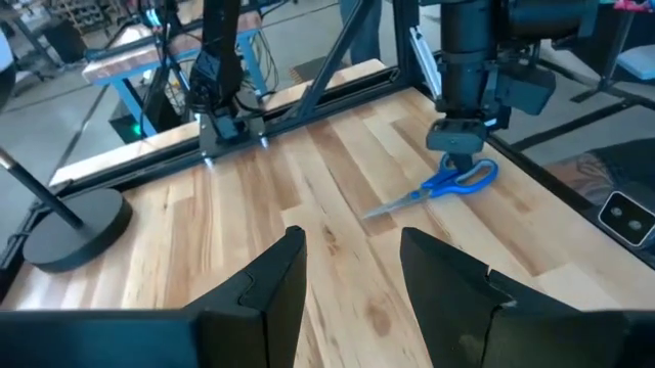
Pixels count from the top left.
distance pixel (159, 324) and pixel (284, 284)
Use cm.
About 3.6 cm.
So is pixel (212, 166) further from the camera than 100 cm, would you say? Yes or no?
No.
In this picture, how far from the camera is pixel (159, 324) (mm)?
About 34 mm.
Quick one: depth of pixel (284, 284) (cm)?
About 6.9 cm.
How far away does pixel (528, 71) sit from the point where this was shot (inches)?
About 13.4 in.
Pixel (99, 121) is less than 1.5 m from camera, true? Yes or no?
No.
